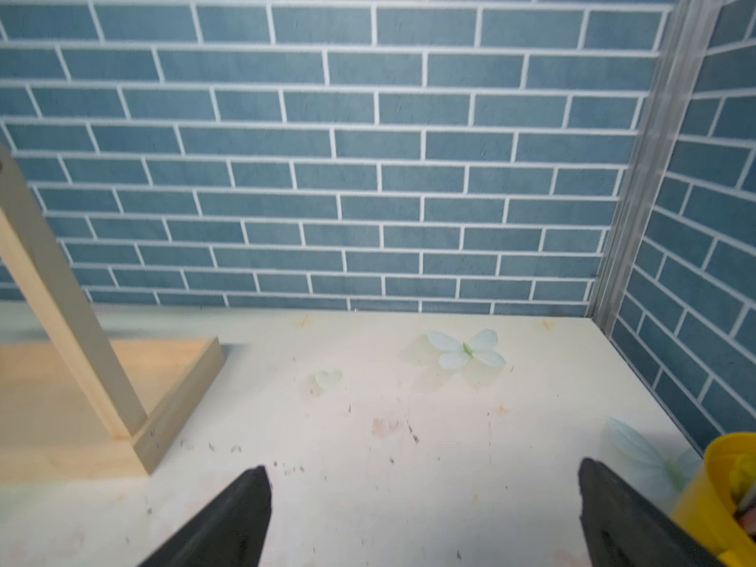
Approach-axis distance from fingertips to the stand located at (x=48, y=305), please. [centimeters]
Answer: About 12.9 centimeters
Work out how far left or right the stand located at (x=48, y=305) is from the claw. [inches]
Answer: 10.0 inches left
